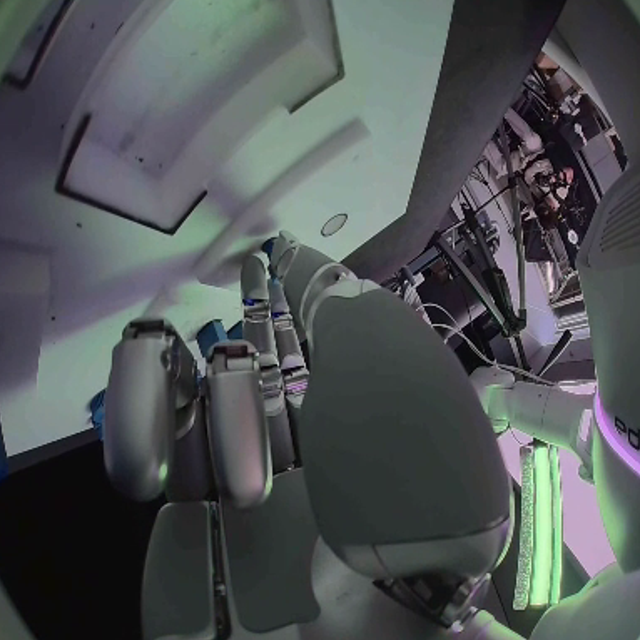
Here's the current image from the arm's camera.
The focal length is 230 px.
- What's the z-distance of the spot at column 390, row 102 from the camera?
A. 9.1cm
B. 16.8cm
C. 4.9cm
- A.
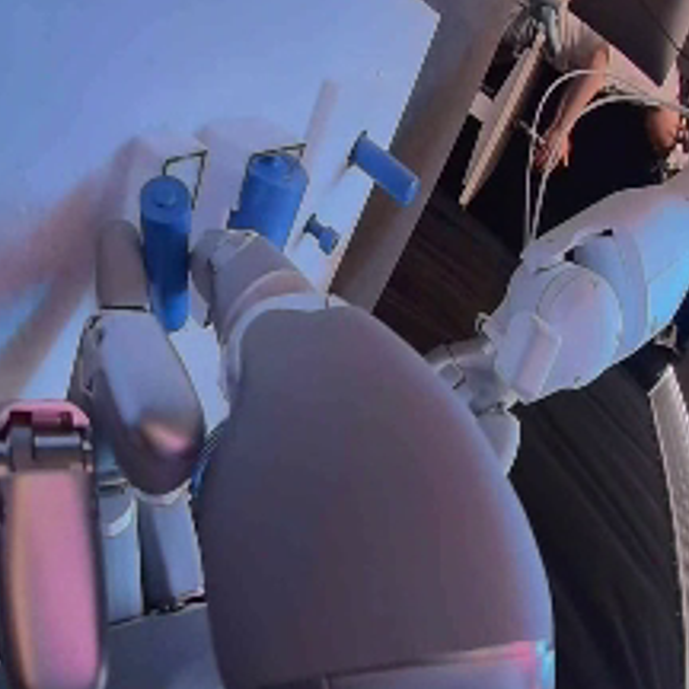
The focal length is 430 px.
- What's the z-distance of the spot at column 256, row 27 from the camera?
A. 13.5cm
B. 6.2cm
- A.
